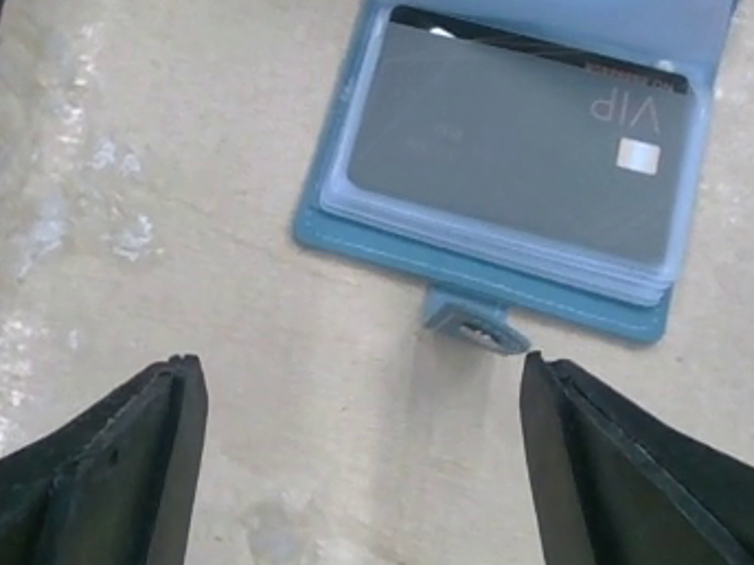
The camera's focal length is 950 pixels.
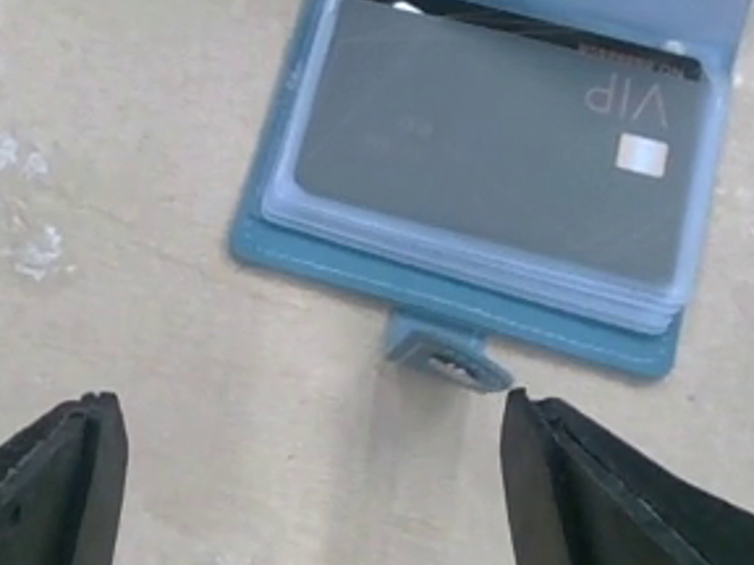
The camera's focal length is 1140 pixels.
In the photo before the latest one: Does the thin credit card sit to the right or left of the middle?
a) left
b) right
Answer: b) right
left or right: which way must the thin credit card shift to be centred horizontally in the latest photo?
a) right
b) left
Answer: b) left
